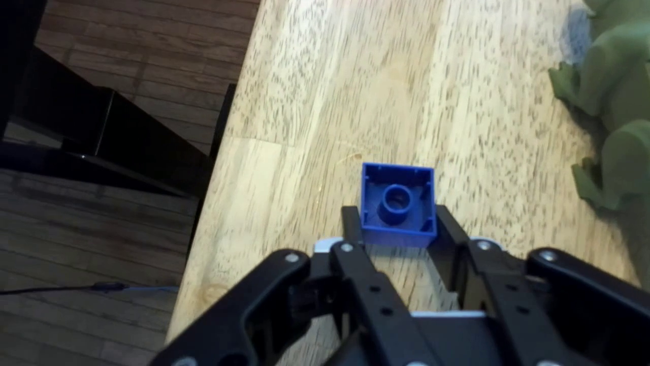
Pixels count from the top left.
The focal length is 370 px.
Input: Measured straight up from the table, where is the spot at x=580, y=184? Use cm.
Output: Its height is 0.0 centimeters.
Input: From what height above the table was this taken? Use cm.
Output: It's 19.5 centimeters up.
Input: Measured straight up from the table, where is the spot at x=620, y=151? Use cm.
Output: Its height is 3.2 centimeters.
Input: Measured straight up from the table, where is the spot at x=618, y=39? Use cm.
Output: Its height is 4.0 centimeters.
